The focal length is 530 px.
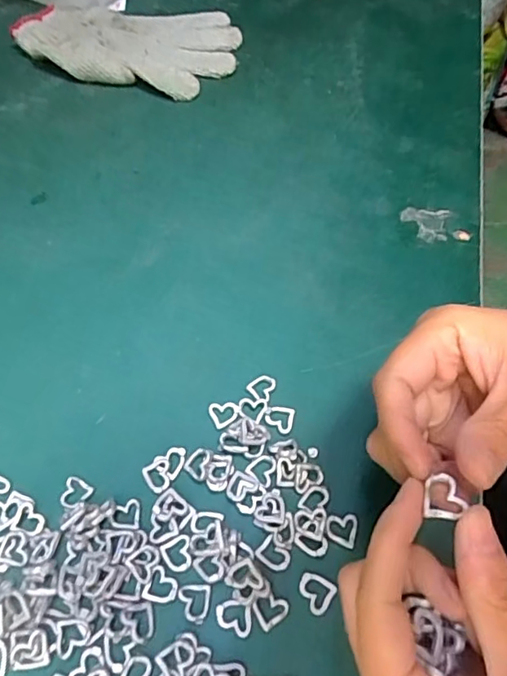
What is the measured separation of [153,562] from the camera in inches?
9.53

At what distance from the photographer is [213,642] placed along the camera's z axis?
0.745 feet

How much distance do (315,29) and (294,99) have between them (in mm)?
131

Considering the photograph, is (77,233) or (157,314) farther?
(77,233)

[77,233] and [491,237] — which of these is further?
[491,237]

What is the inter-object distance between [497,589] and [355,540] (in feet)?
0.29

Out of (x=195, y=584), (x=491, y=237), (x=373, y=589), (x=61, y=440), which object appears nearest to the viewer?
(x=373, y=589)

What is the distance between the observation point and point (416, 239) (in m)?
0.36

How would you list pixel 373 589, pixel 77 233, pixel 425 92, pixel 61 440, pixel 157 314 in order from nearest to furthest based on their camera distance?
1. pixel 373 589
2. pixel 61 440
3. pixel 157 314
4. pixel 77 233
5. pixel 425 92

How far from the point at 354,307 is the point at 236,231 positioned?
0.10 m

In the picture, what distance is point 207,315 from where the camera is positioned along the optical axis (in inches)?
12.66

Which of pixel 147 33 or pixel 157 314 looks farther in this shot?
pixel 147 33

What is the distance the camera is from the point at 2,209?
367 millimetres

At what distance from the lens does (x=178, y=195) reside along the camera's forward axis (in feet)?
1.24

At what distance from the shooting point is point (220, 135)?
41.5 centimetres

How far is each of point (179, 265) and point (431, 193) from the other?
18.6 centimetres

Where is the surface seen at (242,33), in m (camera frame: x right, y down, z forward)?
(-0.011, -0.291, 0.492)

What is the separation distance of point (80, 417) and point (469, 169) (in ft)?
1.06

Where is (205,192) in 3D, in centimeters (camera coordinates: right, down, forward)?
(-3.6, -10.7, 38.1)

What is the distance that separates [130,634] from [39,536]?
0.06m

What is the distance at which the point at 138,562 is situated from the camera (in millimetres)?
241

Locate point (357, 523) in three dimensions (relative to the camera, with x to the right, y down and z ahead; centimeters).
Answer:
(4.8, 8.7, 25.5)

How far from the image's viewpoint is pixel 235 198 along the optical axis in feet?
1.24
